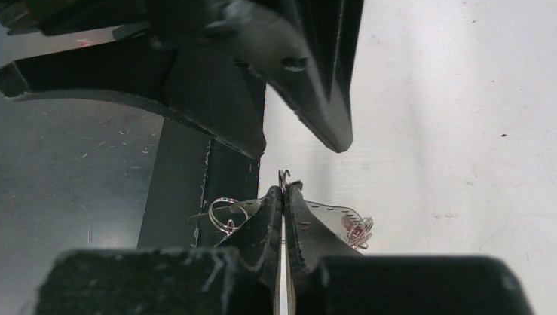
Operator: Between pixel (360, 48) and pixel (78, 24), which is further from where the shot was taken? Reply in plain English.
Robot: Looking at pixel (78, 24) and pixel (360, 48), the one further back is pixel (360, 48).
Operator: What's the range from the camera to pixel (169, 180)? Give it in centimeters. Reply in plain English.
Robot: The estimated depth of pixel (169, 180) from the camera is 38.3 cm.
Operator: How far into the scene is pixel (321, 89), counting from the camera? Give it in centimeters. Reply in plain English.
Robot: Along the camera's viewing axis, pixel (321, 89) is 12.6 cm out.
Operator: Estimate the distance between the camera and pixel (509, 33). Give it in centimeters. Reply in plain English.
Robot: Measured from the camera, pixel (509, 33) is 40.8 cm away.
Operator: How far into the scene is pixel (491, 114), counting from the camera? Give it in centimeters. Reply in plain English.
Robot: Measured from the camera, pixel (491, 114) is 36.9 cm away.
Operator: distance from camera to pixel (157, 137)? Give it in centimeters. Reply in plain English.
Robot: The scene depth at pixel (157, 137) is 40.7 cm.
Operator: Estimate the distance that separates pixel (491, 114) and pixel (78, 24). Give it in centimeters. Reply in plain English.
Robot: Going straight from pixel (491, 114) to pixel (78, 24) covers 41.4 cm.
